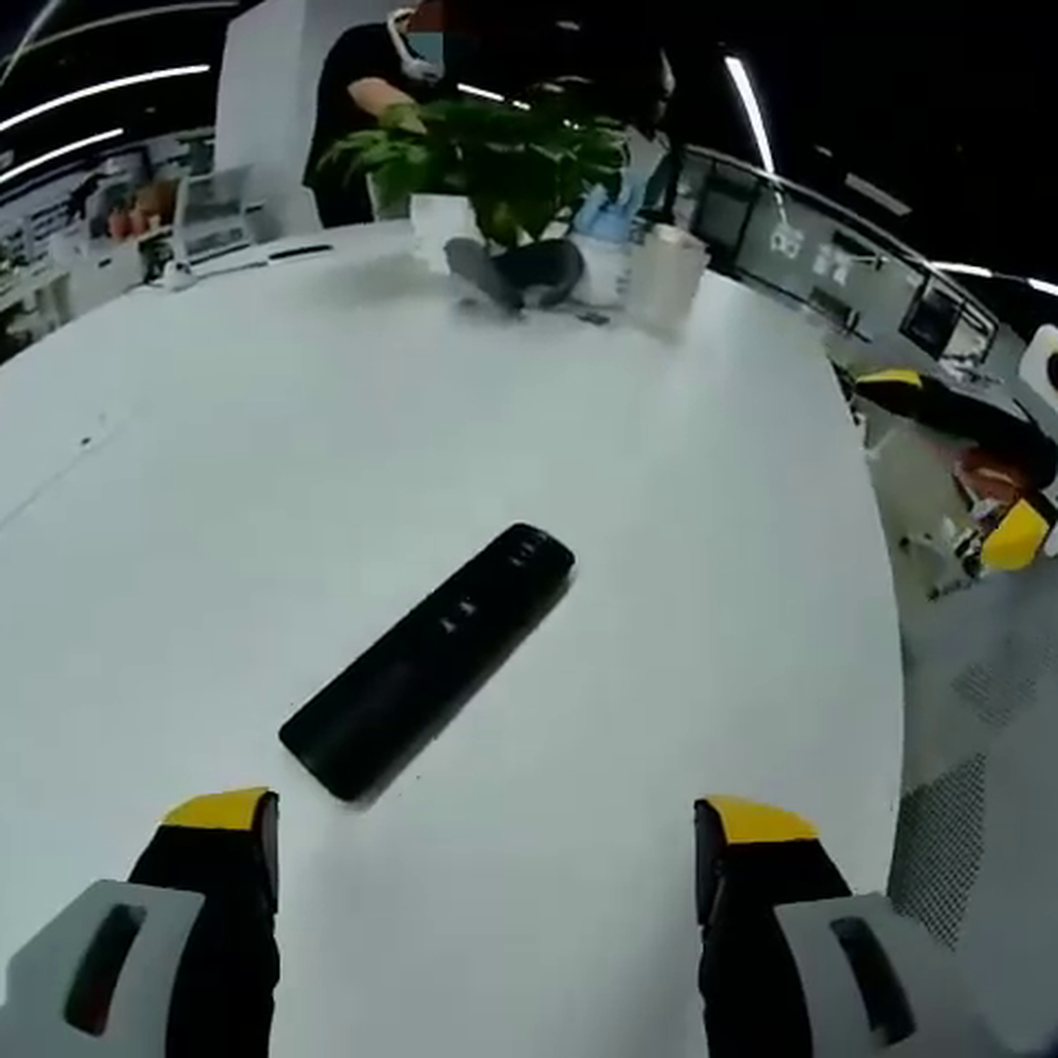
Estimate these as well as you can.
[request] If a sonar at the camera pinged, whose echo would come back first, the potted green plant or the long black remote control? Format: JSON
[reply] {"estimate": "the long black remote control"}
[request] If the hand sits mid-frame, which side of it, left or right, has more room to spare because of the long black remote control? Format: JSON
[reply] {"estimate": "right"}
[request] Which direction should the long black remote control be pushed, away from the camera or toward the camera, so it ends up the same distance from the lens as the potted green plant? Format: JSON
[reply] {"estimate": "away from the camera"}
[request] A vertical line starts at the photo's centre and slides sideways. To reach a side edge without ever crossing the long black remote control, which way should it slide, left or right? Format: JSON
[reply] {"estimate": "right"}
